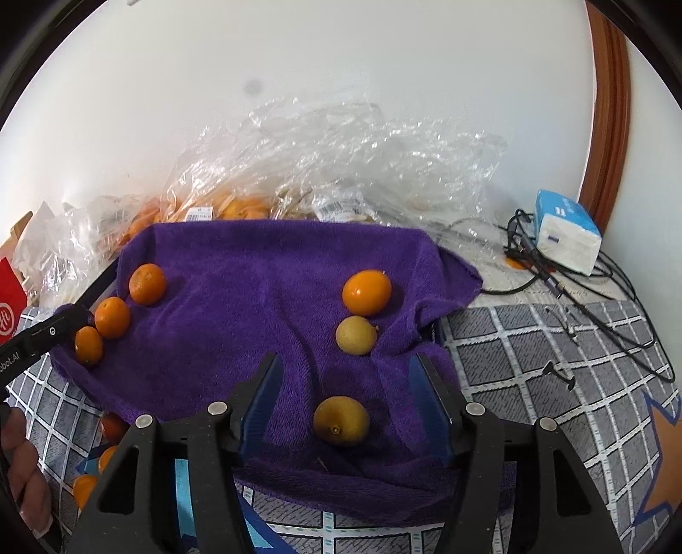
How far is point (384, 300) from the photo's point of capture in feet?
0.58

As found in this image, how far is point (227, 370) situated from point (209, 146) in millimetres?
280

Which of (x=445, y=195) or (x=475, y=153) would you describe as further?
(x=445, y=195)

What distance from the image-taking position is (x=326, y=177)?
27.8 centimetres

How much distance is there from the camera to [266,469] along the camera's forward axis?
0.274 feet

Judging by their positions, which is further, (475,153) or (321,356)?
(475,153)

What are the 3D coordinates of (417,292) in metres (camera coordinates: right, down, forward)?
(0.048, 0.001, 0.171)

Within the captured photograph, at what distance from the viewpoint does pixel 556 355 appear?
0.14 meters

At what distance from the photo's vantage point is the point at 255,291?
209 millimetres

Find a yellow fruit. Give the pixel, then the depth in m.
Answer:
(356,334), 0.155 m

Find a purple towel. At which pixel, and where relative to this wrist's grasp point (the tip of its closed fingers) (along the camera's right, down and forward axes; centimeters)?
(256,289), offset (-7.5, -3.7, 8.2)

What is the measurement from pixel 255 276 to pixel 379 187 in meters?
0.16

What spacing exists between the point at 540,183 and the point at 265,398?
48.5 centimetres

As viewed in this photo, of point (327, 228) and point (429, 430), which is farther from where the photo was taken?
point (327, 228)

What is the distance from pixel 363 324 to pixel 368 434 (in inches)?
2.58

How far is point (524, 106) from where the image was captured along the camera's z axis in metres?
0.25

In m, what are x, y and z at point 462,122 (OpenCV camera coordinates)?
(0.166, -0.238, 0.290)

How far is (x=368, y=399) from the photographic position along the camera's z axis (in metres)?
0.14

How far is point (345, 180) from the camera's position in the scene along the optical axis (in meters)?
0.27

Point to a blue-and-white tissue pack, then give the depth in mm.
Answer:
(566, 239), 225 mm

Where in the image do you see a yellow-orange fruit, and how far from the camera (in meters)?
(341,420), 0.110 meters
